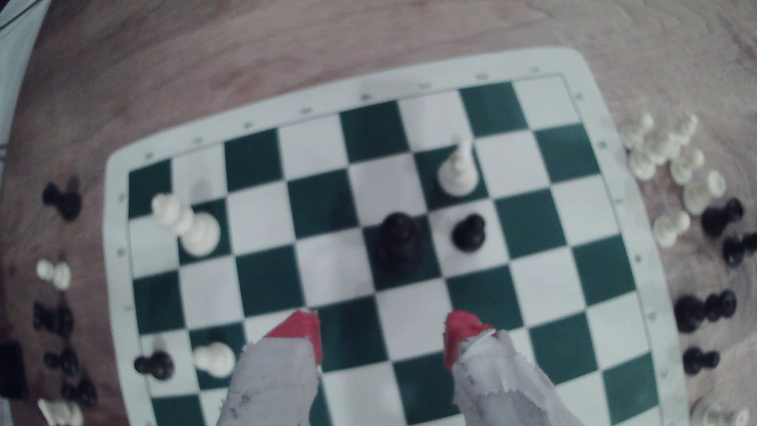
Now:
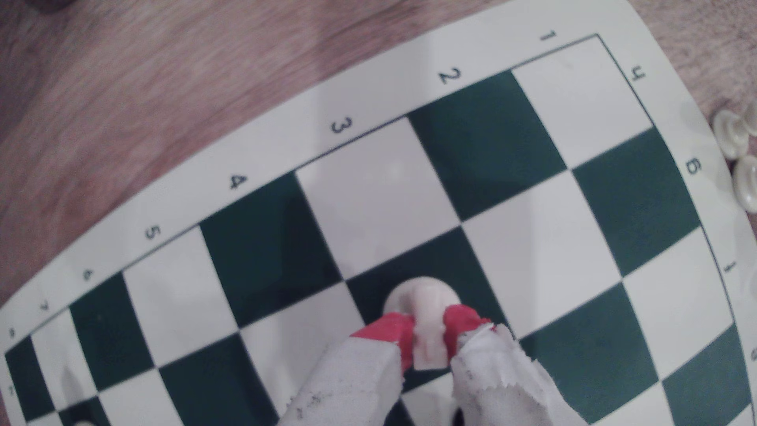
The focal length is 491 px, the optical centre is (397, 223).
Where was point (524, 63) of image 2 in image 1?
[520, 80]
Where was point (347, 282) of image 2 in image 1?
[413, 153]
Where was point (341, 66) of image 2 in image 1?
[429, 60]
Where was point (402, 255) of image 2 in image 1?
[443, 147]
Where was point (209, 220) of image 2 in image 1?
[345, 112]
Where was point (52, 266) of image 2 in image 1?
[215, 117]
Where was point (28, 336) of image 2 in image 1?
[169, 159]
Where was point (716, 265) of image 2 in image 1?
[609, 197]
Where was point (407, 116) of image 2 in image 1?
[458, 90]
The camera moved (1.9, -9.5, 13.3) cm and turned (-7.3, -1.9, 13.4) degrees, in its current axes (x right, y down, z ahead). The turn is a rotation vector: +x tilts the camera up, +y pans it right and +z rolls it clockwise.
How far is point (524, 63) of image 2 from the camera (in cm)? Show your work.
Same point in image 1: (520, 80)
Lens distortion: too large to triangulate
Estimated depth ≈ 14.7 cm
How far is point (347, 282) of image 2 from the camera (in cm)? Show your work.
Same point in image 1: (413, 153)
Lens distortion: small
Without the rotation = (413, 153) rotated by (7.3, 1.9, -13.4) degrees = (405, 84)
Shift in y = 84 − 282 = -198 px
Pixels from centre = 84 − 223 = -139 px
Depth = (focal length × move down − pixels from centre × move ahead) ÷ shift = (491 × (-9.5) − (-139) × 13.3) ÷ (-198) = (-4664.5 − (-1848.7)) ÷ (-198) = -2815.8 ÷ (-198) = 14.2 cm
